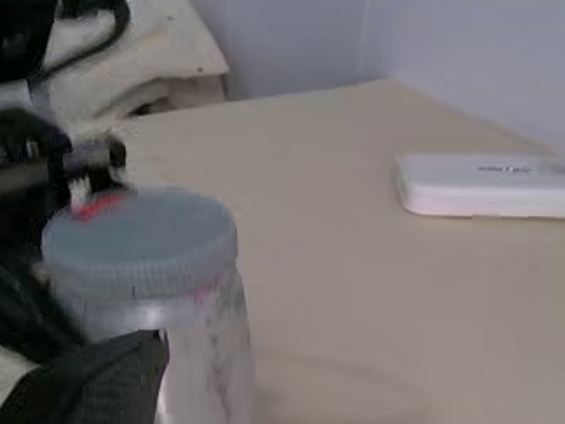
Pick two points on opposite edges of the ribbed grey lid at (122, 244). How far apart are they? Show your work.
Real span ≈ 5.5 cm
Endpoints: (42, 249), (235, 239)
Span in the image = √((235 - 42)² + (249 - 239)²) = 193 px
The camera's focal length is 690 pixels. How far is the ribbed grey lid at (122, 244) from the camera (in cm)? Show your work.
Distance from the camera = focal length × real span / span in the image = 690 × 5.5 / 193 = 19.7 cm
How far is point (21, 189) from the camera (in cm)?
21.0
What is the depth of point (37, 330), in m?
0.19
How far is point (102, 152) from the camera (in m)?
0.23
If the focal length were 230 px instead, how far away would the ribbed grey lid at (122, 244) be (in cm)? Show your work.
Distance from the camera = focal length × real span / span in the image = 230 × 5.5 / 193 = 6.6 cm
